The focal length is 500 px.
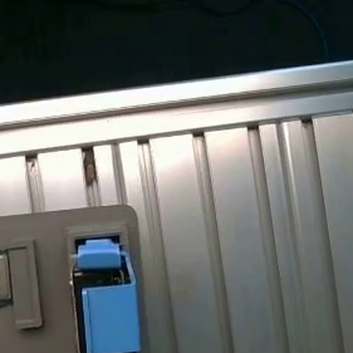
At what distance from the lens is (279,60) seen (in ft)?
4.142

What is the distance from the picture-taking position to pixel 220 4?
125.0 cm

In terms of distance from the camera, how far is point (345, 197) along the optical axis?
37.3 centimetres

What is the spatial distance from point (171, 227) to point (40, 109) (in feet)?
0.410

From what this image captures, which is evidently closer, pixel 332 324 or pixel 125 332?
pixel 125 332

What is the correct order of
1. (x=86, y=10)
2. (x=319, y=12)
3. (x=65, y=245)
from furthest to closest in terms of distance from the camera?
(x=319, y=12)
(x=86, y=10)
(x=65, y=245)

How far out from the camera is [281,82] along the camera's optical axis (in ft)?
1.219

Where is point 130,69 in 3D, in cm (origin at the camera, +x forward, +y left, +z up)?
(120.7, 11.4, 25.6)

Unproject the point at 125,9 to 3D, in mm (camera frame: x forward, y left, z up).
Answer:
(1214, 126, 403)

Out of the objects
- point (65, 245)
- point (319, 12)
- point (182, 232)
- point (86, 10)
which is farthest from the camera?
point (319, 12)

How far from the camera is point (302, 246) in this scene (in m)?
0.366

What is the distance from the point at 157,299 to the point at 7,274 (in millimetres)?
105

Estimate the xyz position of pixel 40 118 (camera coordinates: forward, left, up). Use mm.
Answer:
(347, 96, 41)

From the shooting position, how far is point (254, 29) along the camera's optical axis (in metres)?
1.258

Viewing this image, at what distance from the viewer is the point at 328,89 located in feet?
1.247

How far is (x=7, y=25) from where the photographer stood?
3.841 ft

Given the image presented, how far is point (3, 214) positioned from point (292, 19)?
109.7cm

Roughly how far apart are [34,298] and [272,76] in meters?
0.230

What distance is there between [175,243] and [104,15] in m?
0.972

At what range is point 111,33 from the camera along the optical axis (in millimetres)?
1206

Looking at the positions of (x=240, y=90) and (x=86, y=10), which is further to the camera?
(x=86, y=10)

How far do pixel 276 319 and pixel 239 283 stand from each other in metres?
0.038

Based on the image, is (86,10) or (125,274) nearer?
(125,274)
